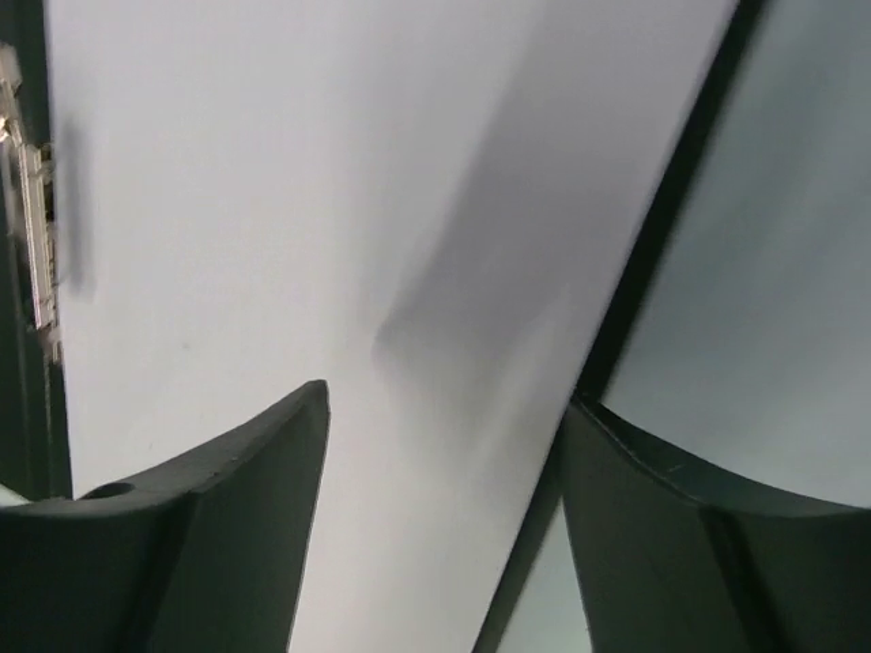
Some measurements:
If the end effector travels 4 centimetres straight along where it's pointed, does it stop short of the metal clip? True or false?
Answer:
true
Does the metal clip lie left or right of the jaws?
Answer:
left
